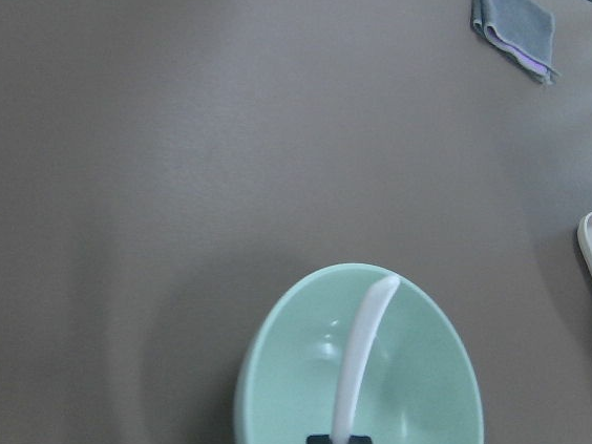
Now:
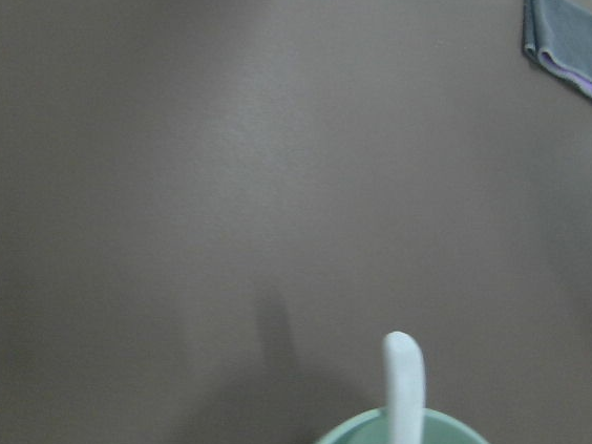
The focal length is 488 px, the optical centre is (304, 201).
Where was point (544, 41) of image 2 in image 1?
[489, 17]
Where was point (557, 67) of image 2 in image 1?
[500, 41]
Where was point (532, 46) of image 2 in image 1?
[479, 21]
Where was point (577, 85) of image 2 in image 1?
[516, 58]
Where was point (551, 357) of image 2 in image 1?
[492, 269]
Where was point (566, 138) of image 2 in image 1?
[506, 99]
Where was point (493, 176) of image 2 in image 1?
[446, 124]
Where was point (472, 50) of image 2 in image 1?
[429, 20]
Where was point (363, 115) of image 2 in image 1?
[338, 64]
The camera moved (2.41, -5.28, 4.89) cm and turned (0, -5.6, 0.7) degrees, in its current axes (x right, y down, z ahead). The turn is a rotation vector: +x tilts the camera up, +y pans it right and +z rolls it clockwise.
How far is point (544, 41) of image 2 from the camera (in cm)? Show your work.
Match in image 1: (489, 17)
Lens distortion: small
Without the rotation = (489, 17) rotated by (0, 5.6, -0.7) degrees = (543, 6)
Disparity in y = 6 − 41 = -35 px
Pixels from centre = 6 − 201 = -195 px
Depth = (focal length × move down − pixels from centre × move ahead) ÷ disparity = (488 × (-5.28) − (-195) × 4.89) ÷ (-35) = (-2576.64 − (-953.55)) ÷ (-35) = -1623.09 ÷ (-35) = 46.4 cm
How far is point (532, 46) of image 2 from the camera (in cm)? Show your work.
Match in image 1: (479, 21)
Lens distortion: small
Without the rotation = (479, 21) rotated by (0, 5.6, -0.7) degrees = (533, 11)
Disparity in y = 11 − 46 = -35 px
Pixels from centre = 11 − 201 = -190 px
Depth = (focal length × move down − pixels from centre × move ahead) ÷ disparity = (488 × (-5.28) − (-190) × 4.89) ÷ (-35) = (-2576.64 − (-929.1)) ÷ (-35) = -1647.54 ÷ (-35) = 47.1 cm
